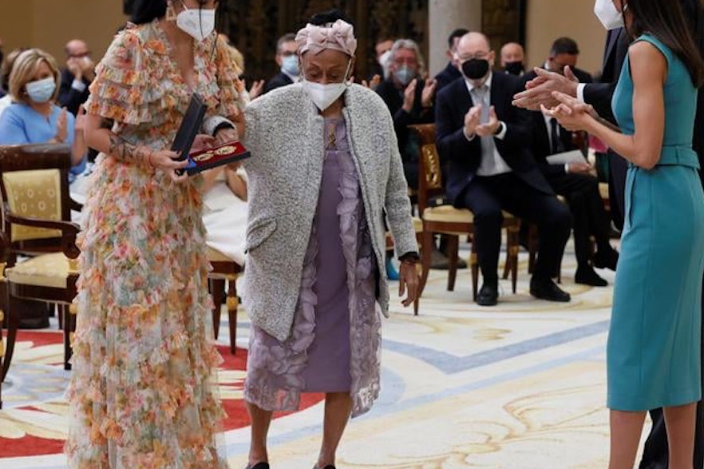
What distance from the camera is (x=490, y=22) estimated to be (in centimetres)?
1790

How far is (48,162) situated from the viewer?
8.23m

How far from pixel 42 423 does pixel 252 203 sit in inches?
64.6

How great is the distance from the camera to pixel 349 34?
213 inches

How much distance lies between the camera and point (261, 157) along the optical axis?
5.40 meters

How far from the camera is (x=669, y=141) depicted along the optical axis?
4746 millimetres

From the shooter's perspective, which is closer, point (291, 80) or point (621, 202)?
point (621, 202)

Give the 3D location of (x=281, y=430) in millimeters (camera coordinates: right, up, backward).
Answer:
(-262, -725, -6428)

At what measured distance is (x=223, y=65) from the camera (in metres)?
5.33

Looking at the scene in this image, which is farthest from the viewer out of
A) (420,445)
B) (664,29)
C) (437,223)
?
(437,223)

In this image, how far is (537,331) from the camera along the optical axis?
8.86 meters

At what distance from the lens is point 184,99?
17.1 feet

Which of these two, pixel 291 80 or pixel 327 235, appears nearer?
pixel 327 235

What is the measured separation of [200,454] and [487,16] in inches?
520

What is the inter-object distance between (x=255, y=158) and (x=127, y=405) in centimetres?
87

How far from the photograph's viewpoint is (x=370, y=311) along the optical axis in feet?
17.8

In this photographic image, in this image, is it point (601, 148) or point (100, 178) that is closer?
point (100, 178)

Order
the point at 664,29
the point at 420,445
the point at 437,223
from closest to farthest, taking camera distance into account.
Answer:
the point at 664,29
the point at 420,445
the point at 437,223

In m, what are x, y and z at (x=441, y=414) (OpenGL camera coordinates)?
(0.35, -0.70, -6.72)

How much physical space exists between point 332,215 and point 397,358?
2.71 m

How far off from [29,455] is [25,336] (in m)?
2.76

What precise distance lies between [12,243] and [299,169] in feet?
10.4

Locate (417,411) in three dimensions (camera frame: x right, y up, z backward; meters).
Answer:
(0.26, -0.69, -6.78)
